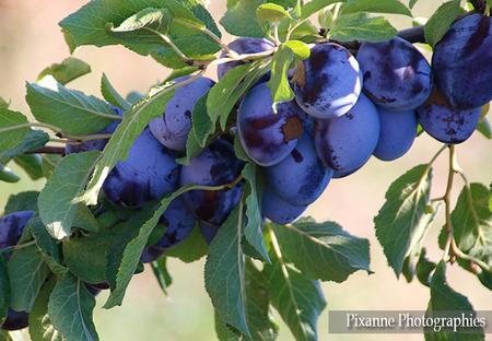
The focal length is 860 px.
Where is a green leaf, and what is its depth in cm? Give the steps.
Position in the image: (227, 272)
Endpoints: (231, 325), (232, 211)
Size in pixels = √((232 − 231)² + (325 − 211)²) = 114 px
Real size ≈ 5.6 cm
Depth = focal length × real size / size in pixels = 860 × 5.6 / 114 = 42.2 cm
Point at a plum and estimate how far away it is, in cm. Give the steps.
Position in the image: (212, 175)
Endpoints: (207, 222), (219, 139)
Size in pixels = √((219 − 207)² + (222 − 139)²) = 84 px
Real size ≈ 4.3 cm
Depth = focal length × real size / size in pixels = 860 × 4.3 / 84 = 44.0 cm
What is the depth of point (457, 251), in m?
0.483
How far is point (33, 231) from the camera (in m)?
0.434
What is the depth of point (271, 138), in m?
0.403
